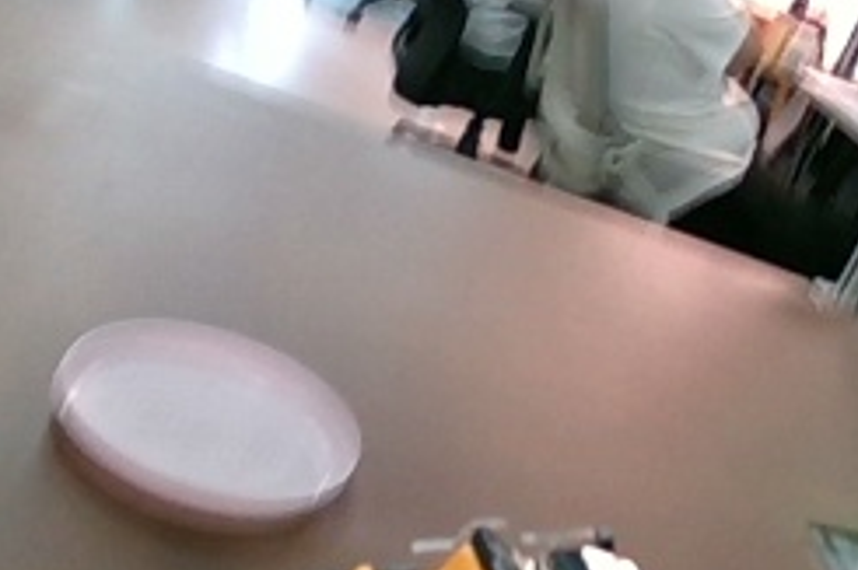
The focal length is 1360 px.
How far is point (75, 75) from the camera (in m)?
1.30
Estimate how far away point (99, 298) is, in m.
0.92
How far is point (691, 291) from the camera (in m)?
1.41
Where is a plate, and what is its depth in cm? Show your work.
Location: (190, 417)
Endpoints: (58, 378), (347, 474)
Span in the image = sqrt((347 - 58)^2 + (474 - 378)^2) = 305 px
Physical span ≈ 17.7 cm
Distance = focal length * physical span / span in the image = 1360 * 17.7 / 305 = 78.9 cm
